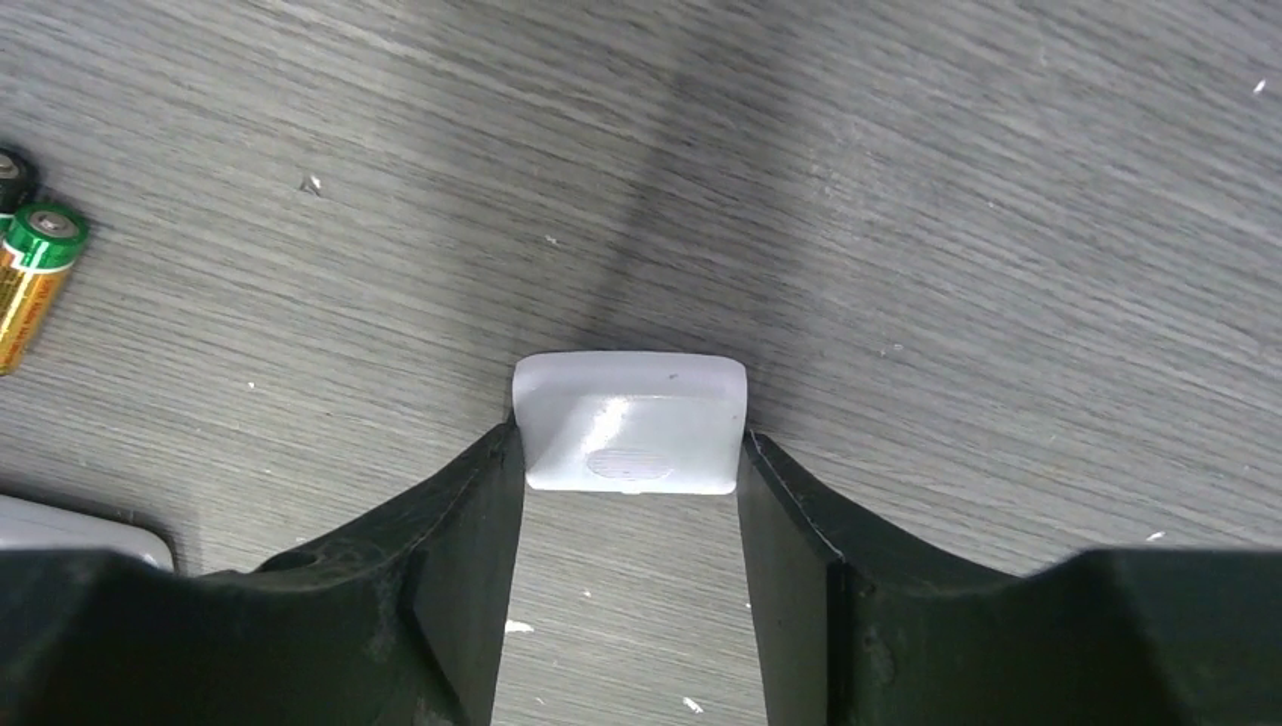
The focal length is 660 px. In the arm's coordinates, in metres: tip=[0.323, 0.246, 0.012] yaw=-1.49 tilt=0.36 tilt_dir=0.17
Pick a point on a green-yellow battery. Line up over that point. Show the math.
Green-yellow battery: pixel (46, 238)
Going straight down, the gripper lands at: (631, 439)
Gap right in the picture ≈ -0.106 m
Gap up in the picture ≈ 0.049 m
Picture right, in the arm's axes = (cos(yaw), sin(yaw)) = (cos(-1.49), sin(-1.49)) = (0.081, -0.997)
Picture up, in the arm's axes = (-sin(yaw), cos(yaw)) = (0.997, 0.081)
Move = gap right × picture right + gap up × picture up = -0.106 × (0.081, -0.997) + 0.049 × (0.997, 0.081) = (0.040, 0.110) m
New position = tip + move = (0.323, 0.246) + (0.040, 0.110) = (0.363, 0.356) m
Length of the move = √(0.040² + 0.110²) = 0.117 m
Lined up before moving (within 0.02 m)? 0.117 ≥ 0.02, so no
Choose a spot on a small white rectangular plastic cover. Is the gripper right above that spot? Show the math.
Small white rectangular plastic cover: pixel (629, 416)
Going straight down, the gripper lands at: (631, 439)
Gap right in the picture ≈ 0.000 m
Gap up in the picture ≈ 0.013 m
Picture right, in the arm's axes = (cos(yaw), sin(yaw)) = (cos(-1.49), sin(-1.49)) = (0.081, -0.997)
Picture up, in the arm's axes = (-sin(yaw), cos(yaw)) = (0.997, 0.081)
Move = gap right × picture right + gap up × picture up = 0.000 × (0.081, -0.997) + 0.013 × (0.997, 0.081) = (0.013, 0.001) m
New position = tip + move = (0.323, 0.246) + (0.013, 0.001) = (0.336, 0.247) m
Length of the move = √(0.013² + 0.001²) = 0.013 m
Lined up (within 0.02 m)? 0.013 < 0.02, so yes
